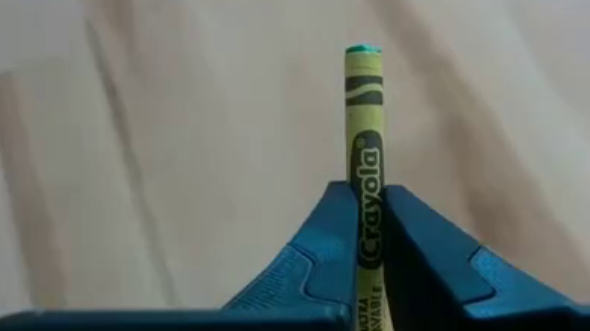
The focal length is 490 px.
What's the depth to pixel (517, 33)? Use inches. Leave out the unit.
8.2
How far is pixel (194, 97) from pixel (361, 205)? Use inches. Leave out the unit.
4.7
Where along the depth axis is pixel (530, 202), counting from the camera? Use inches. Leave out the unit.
7.3
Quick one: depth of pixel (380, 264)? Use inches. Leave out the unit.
3.8
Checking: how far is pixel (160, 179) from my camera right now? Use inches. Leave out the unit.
7.5
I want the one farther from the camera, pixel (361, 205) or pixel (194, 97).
pixel (194, 97)
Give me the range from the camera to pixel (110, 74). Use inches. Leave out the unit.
8.0
